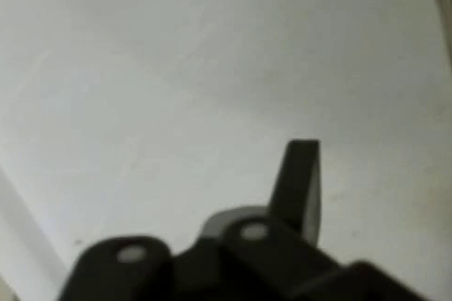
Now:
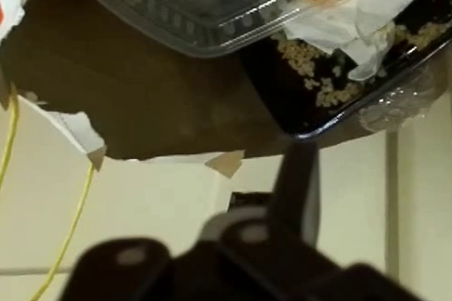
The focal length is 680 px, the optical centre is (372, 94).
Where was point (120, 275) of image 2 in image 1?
on the gripper
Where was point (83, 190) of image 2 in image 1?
out of view
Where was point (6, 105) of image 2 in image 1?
out of view
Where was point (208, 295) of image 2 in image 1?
on the gripper
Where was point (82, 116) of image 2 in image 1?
out of view
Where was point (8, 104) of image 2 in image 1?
out of view
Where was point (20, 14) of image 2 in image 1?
out of view
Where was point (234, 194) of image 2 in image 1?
out of view
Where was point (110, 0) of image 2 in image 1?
out of view
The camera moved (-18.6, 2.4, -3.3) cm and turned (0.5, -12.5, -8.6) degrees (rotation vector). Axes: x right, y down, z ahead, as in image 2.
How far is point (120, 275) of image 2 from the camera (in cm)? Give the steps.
Match in image 1: it moves with the camera, so can't triangulate
Depth ≈ 10.2 cm
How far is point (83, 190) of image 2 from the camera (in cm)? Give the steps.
Match in image 1: out of view, so can't triangulate
Depth ≈ 77.1 cm
